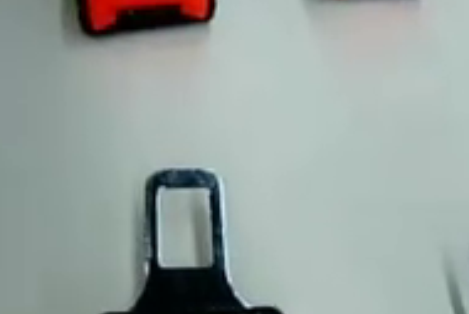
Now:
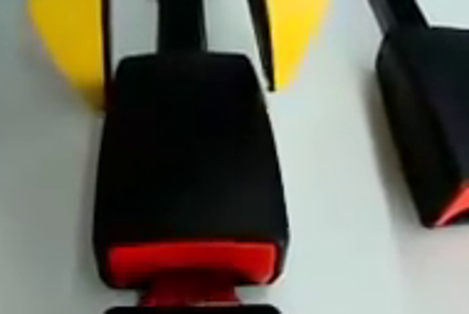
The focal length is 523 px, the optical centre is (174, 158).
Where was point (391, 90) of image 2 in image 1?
out of view
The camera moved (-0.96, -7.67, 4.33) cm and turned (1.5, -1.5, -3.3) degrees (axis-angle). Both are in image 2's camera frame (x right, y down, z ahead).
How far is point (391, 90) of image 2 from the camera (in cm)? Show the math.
Match in image 1: out of view, so can't triangulate
Depth: about 16.9 cm
